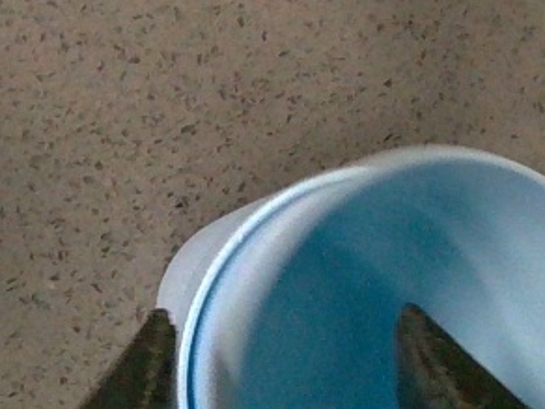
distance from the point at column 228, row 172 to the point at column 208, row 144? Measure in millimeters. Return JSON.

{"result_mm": 10}

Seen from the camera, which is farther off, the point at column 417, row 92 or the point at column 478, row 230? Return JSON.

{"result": "point at column 417, row 92"}

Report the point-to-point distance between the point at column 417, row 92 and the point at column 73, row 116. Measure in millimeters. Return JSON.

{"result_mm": 105}

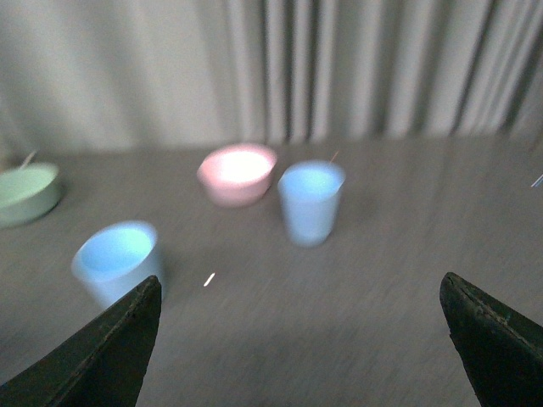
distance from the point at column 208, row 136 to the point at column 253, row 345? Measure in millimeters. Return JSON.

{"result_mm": 497}

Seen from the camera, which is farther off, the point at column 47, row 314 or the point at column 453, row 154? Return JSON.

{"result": "point at column 453, row 154"}

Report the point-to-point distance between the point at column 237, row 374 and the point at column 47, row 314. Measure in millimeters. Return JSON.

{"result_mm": 227}

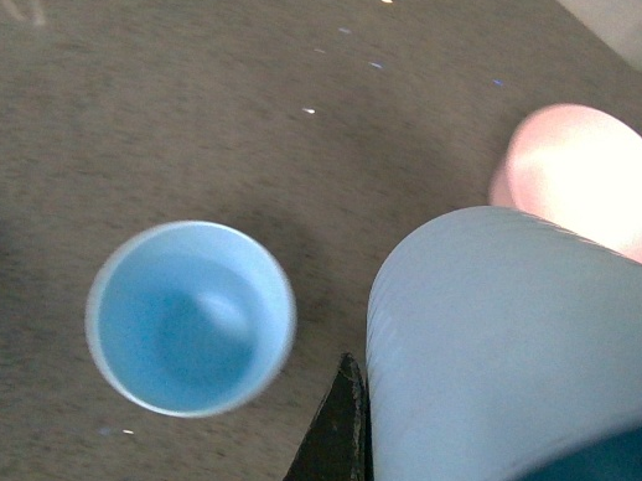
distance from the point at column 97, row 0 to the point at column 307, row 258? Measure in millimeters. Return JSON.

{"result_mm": 219}

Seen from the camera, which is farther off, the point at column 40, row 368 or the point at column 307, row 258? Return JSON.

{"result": "point at column 307, row 258"}

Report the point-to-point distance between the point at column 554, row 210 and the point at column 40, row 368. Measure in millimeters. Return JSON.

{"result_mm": 328}

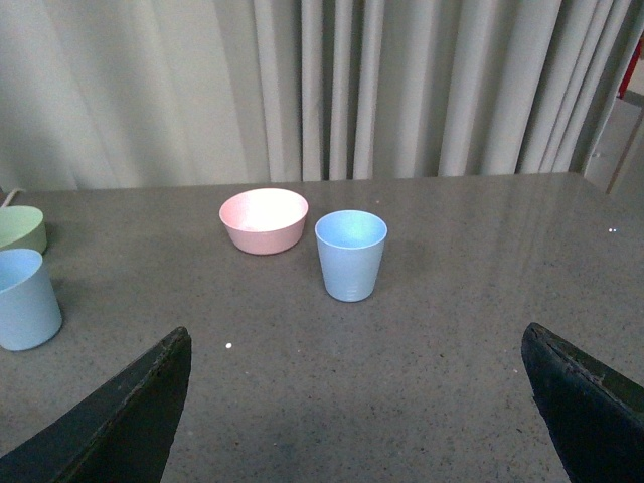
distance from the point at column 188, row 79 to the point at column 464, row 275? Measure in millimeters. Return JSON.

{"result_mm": 499}

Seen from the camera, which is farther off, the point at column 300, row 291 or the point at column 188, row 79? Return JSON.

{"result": "point at column 188, row 79"}

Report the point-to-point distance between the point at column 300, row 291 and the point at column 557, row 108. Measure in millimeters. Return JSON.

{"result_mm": 524}

